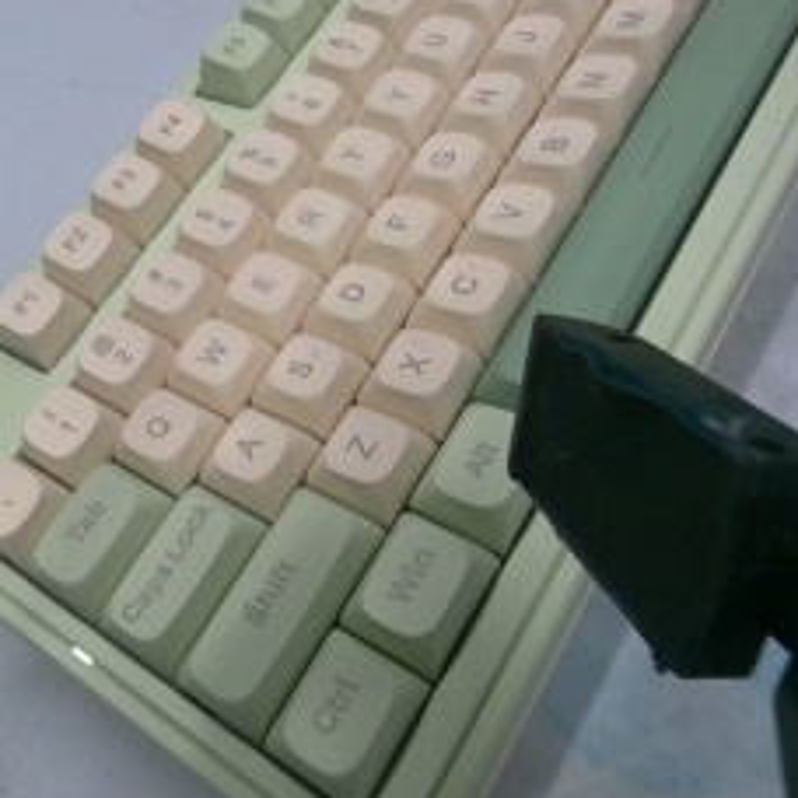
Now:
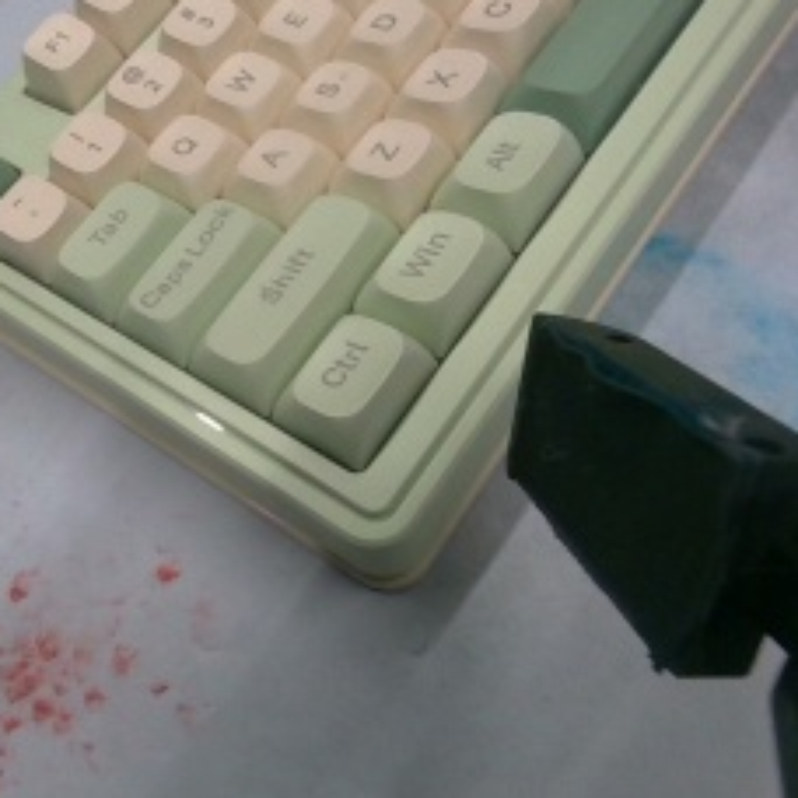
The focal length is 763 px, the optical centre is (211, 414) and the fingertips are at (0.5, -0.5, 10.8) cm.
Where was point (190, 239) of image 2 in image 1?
[170, 540]
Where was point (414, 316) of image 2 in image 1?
[406, 646]
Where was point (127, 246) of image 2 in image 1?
[106, 543]
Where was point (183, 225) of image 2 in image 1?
[163, 519]
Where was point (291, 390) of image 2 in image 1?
[282, 727]
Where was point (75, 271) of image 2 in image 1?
[52, 573]
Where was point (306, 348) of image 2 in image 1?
[295, 672]
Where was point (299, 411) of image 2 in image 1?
[290, 756]
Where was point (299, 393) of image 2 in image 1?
[289, 736]
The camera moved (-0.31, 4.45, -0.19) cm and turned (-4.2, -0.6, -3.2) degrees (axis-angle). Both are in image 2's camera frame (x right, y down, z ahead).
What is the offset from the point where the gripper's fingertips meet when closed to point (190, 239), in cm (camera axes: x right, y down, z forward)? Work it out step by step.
In image 1: (170, 540)
Lens distortion: small
Corrected for the turn = (170, 540) rotated by (4.2, 0.6, 3.2) degrees = (173, 481)
Shift in y = 481 - 239 = 242 px
Pixels from centre = 481 - 414 = 67 px
Depth = (focal length · move down - pixels from centre · move ahead) / shift = (763 · 4.45 - 67 · (-0.19)) / 242 = (3395.35 - (-12.73)) / 242 = 3408.08 / 242 = 14.1 cm
Right of the camera = (x - centre x) · depth / focal length = (190 - 211) · 14.1 / 763 = -0.4 cm
Down from the camera = (y - centre y) · depth / focal length = (239 - 414) · 14.1 / 763 = -3.2 cm
From the fingertips = (right, down, depth) - fingertips = (-0.4, -3.2, 14.1) - (0.5, -0.5, 10.8) = (-0.9, -2.7, 3.3) cm
Would the fingertips close on that exact spot? no
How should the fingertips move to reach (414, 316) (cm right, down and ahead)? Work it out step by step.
In image 1: (406, 646)
Lens distortion: small
Corrected for the turn = (406, 646) rotated by (4.2, 0.6, 3.2) degrees = (399, 597)
Shift in y = 597 - 316 = 281 px
Pixels from centre = 597 - 414 = 183 px
Depth = (focal length · move down - pixels from centre · move ahead) / shift = (763 · 4.45 - 183 · (-0.19)) / 281 = (3395.35 - (-34.77)) / 281 = 3430.12 / 281 = 12.2 cm
Right of the camera = (x - centre x) · depth / focal length = (414 - 211) · 12.2 / 763 = 3.2 cm
Down from the camera = (y - centre y) · depth / focal length = (316 - 414) · 12.2 / 763 = -1.6 cm
From the fingertips = (right, down, depth) - fingertips = (3.2, -1.6, 12.2) - (0.5, -0.5, 10.8) = (2.7, -1.1, 1.4) cm
Would the fingertips close on that exact spot? no
